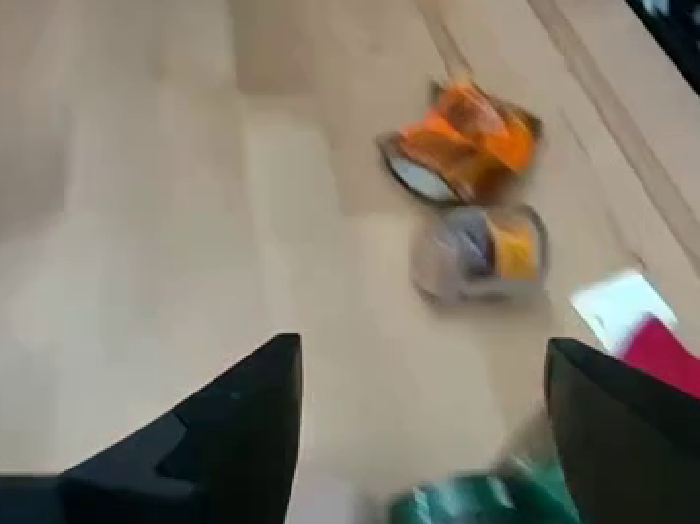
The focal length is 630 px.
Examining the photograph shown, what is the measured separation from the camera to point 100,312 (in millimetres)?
282

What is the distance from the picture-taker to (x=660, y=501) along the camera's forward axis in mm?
72

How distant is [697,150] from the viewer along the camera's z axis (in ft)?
1.346

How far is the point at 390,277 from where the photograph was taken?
0.316m

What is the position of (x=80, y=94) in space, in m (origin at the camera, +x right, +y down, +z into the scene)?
(-0.155, -0.097, 0.362)

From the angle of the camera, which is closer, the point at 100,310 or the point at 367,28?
the point at 100,310

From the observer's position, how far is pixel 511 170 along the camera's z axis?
1.127 feet

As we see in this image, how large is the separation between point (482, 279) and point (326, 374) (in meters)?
0.084

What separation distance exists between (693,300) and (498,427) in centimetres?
14.1

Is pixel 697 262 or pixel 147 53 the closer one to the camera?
pixel 697 262

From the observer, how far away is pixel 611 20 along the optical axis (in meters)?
0.493

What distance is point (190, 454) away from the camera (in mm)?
65

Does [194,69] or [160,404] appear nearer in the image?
[160,404]

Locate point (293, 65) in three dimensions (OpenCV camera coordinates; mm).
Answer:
(-36, -126, 405)

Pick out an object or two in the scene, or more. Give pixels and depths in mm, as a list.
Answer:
- green box (480,515): 211 mm
- crinkly orange packet (463,139): 341 mm

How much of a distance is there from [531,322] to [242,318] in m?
0.140

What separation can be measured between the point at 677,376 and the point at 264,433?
10.56 inches

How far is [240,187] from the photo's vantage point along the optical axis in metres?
0.337
